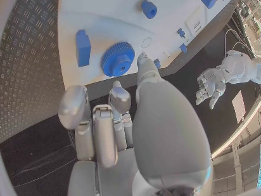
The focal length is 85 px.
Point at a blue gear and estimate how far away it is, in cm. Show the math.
Location: (117, 60)
Edge pixels: (104, 74), (131, 46)
Apparent size = sqrt((131 - 104)^2 + (74 - 46)^2) = 39 px
True size ≈ 5.6 cm
Depth = focal length * true size / apparent size = 85 * 5.6 / 39 = 12.2 cm
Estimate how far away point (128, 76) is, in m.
0.241
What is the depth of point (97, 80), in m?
0.156
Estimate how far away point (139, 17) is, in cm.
8.8
